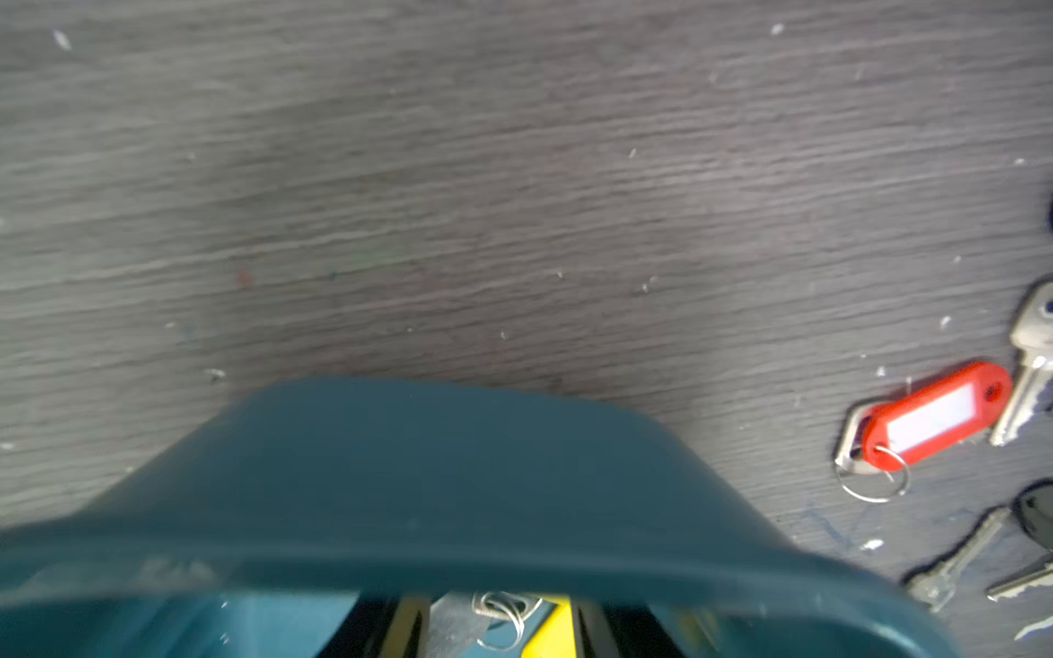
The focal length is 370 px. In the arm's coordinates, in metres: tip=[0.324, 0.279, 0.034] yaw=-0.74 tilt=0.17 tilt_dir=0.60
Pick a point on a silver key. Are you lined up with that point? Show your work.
Silver key: pixel (934, 583)
Where the gripper would land: (510, 485)
Error right in the picture ≈ 0.158 m
Error up in the picture ≈ -0.045 m
Picture right, in the arm's axes = (cos(yaw), sin(yaw)) = (cos(-0.74), sin(-0.74)) = (0.738, -0.674)
Picture up, in the arm's axes = (-sin(yaw), cos(yaw)) = (0.674, 0.738)
Move = error right × picture right + error up × picture up = 0.158 × (0.738, -0.674) + (-0.045) × (0.674, 0.738) = (0.086, -0.140) m
Target = tip + move = (0.324, 0.279) + (0.086, -0.140) = (0.410, 0.139) m
Distance to move = √(0.086² + (-0.140)²) = 0.164 m
Lined up (within 0.02 m)? 0.164 ≥ 0.02, so no
